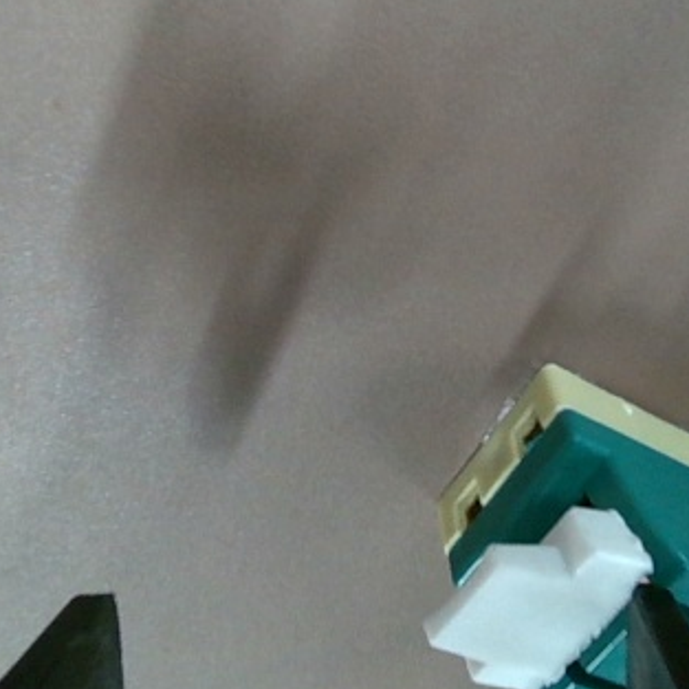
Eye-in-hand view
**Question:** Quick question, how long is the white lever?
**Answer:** 0.040 m

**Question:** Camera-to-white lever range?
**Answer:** 0.144 m

